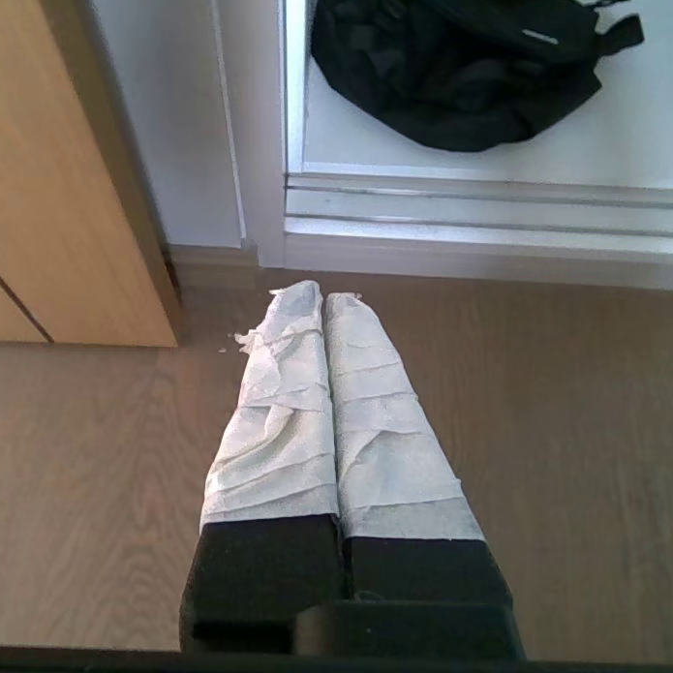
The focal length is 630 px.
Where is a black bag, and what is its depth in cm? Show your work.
Pixel: (460, 54)
Edge pixels: (318, 63), (596, 63)
Apparent size = 596 - 318 = 278 px
True size ~ 34.9 cm
Distance from the camera = focal length * true size / apparent size = 630 * 34.9 / 278 = 79.1 cm
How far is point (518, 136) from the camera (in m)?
0.742
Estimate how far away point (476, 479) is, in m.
0.704
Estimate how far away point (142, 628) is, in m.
0.651
